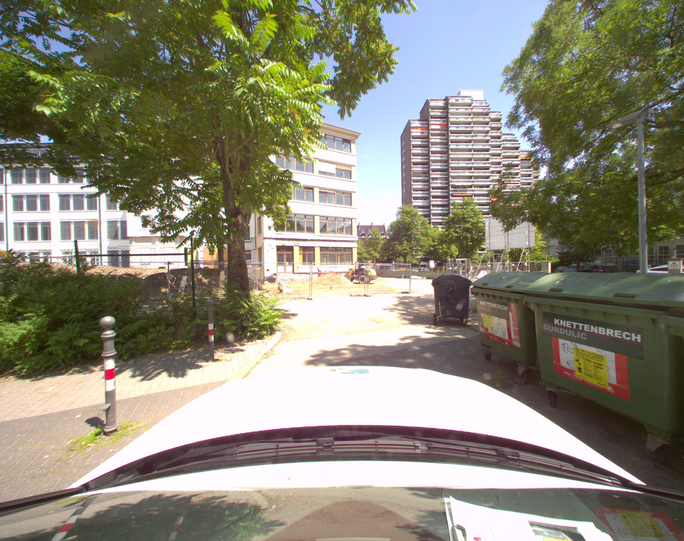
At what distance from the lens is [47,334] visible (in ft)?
13.4

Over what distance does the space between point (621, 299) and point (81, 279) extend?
319 inches

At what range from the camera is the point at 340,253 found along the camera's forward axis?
36638 mm

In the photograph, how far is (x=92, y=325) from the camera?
14.8 ft

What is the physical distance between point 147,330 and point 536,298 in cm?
668

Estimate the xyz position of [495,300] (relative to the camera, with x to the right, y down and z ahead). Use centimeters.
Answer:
(222, 47, 381)

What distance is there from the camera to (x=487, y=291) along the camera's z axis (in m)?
3.94

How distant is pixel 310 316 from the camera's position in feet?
29.1

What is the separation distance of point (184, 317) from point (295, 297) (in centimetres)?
901

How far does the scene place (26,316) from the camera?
4.14 m

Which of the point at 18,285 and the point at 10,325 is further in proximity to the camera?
the point at 18,285

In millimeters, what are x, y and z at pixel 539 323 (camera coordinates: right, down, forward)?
(2129, 589, 2825)

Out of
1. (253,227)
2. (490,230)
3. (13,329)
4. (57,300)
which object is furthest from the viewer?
(253,227)

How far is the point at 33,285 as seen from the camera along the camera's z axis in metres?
4.49

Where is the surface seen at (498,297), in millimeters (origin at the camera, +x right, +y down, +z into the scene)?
(2226, 412, 3752)

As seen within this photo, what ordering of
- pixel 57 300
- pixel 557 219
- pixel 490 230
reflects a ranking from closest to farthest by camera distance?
pixel 57 300 < pixel 557 219 < pixel 490 230

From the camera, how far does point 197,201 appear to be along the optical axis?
479cm

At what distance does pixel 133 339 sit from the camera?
4.62m

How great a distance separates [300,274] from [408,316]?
26330mm

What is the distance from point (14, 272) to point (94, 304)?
61.3 inches

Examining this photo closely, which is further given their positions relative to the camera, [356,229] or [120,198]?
[356,229]

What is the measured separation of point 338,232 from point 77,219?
3766 cm

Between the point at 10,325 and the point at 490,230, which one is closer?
the point at 10,325
